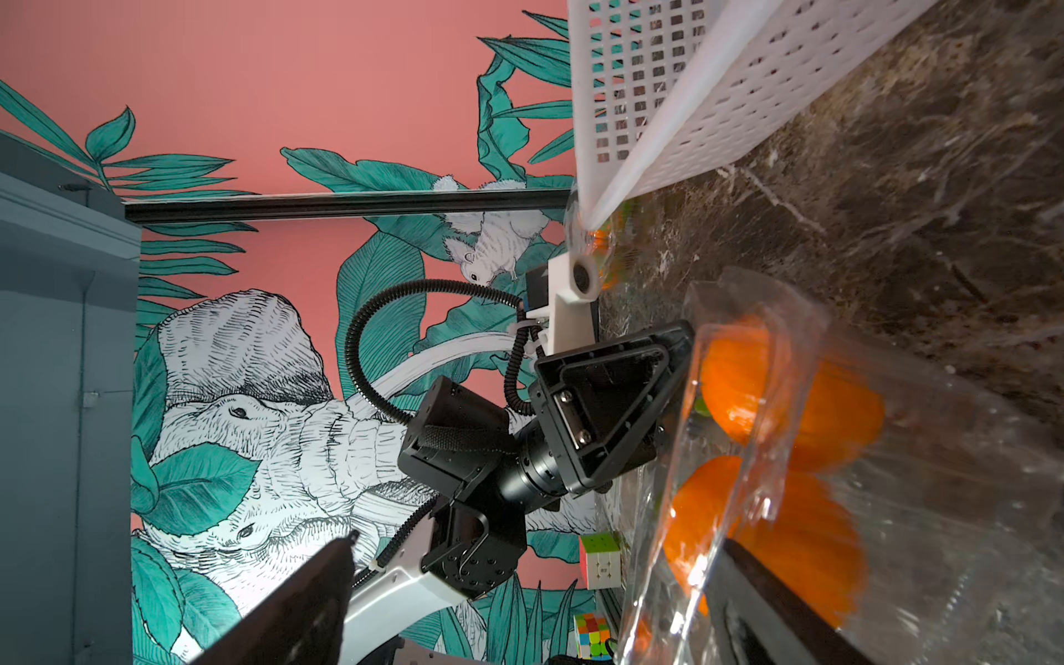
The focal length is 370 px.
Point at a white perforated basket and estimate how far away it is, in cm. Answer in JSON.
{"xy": [692, 75], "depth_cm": 11.3}
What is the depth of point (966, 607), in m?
0.14
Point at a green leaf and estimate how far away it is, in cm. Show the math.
Location: (205, 476)
Edge pixels: (155, 472), (236, 507)
Size in the image = √((236 - 155)² + (507 - 472)²) = 88 px
True size ≈ 17.5 cm
Depth = focal length · true size / size in the image = 370 · 17.5 / 88 = 73.6 cm
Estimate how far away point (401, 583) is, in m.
0.28
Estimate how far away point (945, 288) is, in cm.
14.4
